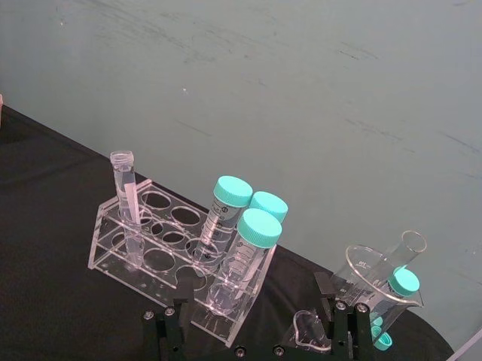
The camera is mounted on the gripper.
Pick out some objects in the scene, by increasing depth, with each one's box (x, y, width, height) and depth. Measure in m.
centrifuge tube with teal cap: [206, 208, 76, 108], 0.224 m
clear plastic test tube: [110, 150, 34, 118], 0.241 m
centrifuge tube with teal cap: [362, 267, 58, 59], 0.249 m
centrifuge tube with teal cap: [192, 175, 61, 93], 0.255 m
clear plastic test tube: [366, 230, 61, 57], 0.261 m
centrifuge tube with teal cap: [249, 191, 39, 32], 0.263 m
clear glass beaker: [331, 245, 92, 98], 0.288 m

